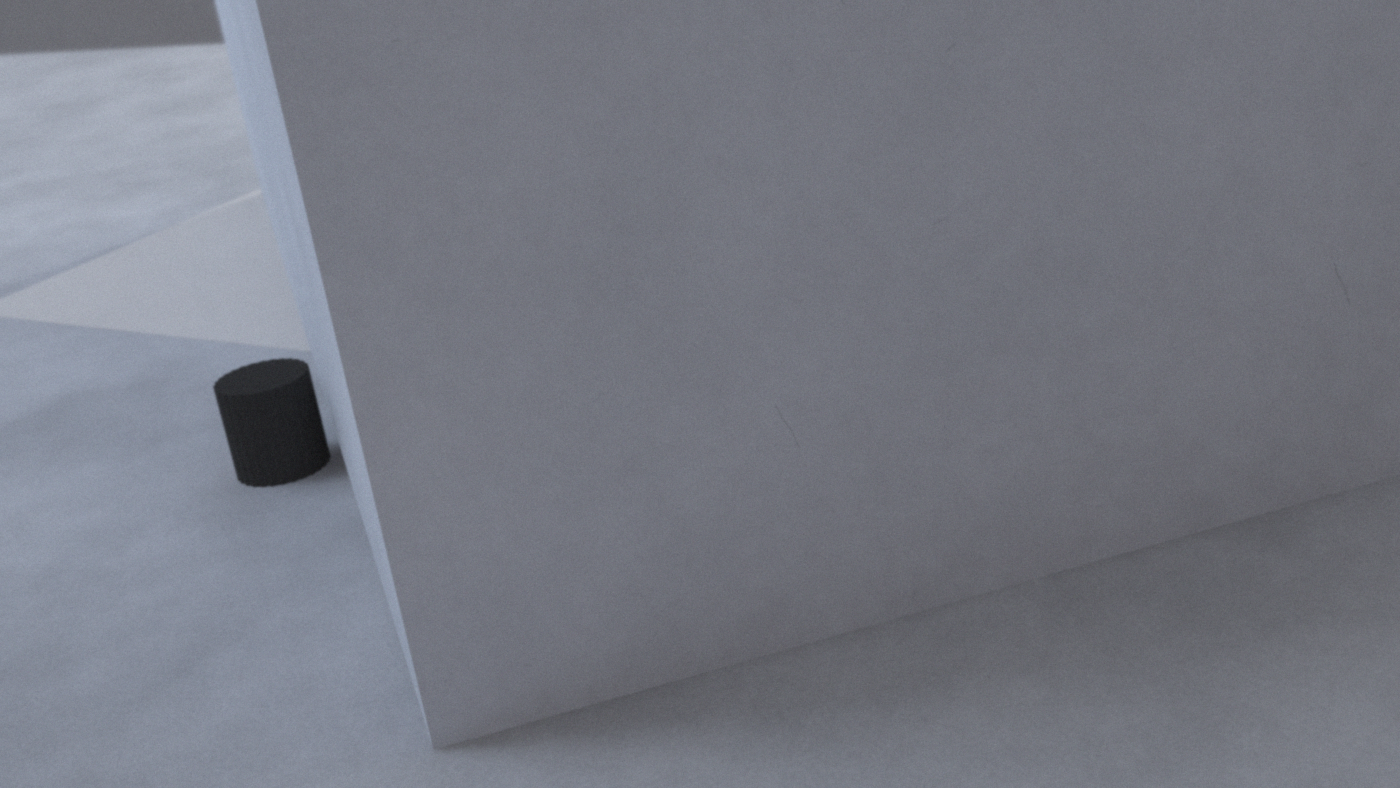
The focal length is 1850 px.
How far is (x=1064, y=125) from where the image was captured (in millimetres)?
294

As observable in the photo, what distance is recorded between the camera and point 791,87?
0.914ft

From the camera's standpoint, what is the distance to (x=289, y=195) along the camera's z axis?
1.066 feet

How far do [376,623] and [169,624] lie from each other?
0.043m

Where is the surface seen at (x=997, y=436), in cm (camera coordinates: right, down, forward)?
(5.0, 0.7, 30.9)

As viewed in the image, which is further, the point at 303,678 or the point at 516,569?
the point at 303,678

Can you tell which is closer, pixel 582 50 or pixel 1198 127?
pixel 582 50

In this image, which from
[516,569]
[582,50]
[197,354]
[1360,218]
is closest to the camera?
[582,50]

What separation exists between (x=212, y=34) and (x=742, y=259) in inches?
123.41

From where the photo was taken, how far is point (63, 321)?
54.9 cm

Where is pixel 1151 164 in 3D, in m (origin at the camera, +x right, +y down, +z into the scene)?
(0.073, -0.037, 0.300)

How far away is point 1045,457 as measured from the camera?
313 millimetres

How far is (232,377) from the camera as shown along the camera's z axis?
16.24 inches

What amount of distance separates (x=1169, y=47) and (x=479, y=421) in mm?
124

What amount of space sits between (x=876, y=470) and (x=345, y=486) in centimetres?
14.5

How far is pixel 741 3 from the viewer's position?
0.272 m

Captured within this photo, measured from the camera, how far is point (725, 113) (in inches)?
10.90

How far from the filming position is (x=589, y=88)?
10.62 inches

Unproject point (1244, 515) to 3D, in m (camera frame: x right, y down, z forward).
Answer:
(0.097, 0.022, 0.328)

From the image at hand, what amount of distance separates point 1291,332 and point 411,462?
0.152m

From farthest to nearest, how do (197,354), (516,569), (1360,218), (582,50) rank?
(197,354) > (1360,218) > (516,569) > (582,50)

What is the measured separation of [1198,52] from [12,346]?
368mm
